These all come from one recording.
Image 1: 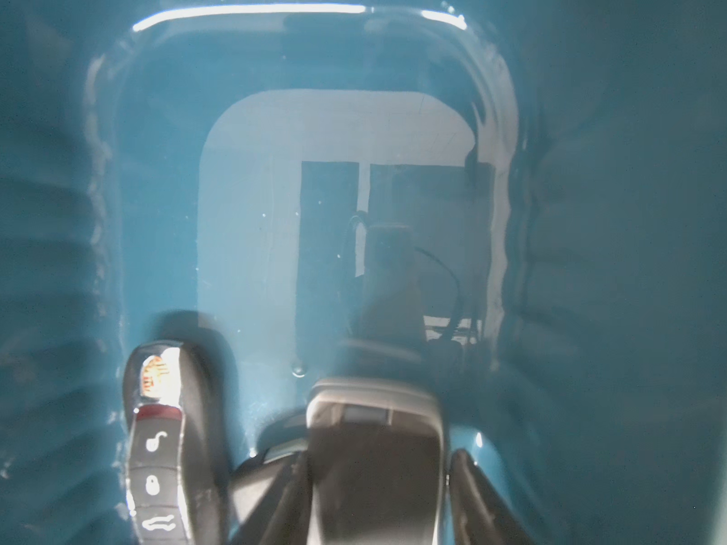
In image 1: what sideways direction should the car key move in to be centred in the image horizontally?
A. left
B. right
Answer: B. right
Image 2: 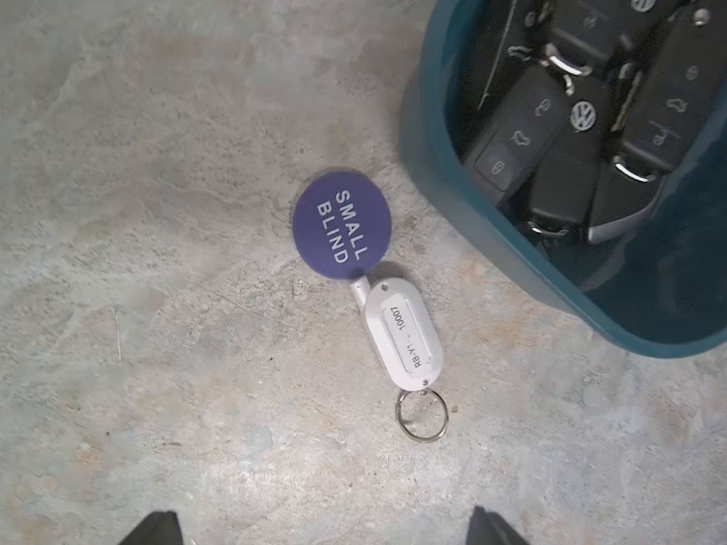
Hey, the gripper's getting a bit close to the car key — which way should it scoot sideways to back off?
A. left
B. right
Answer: A. left
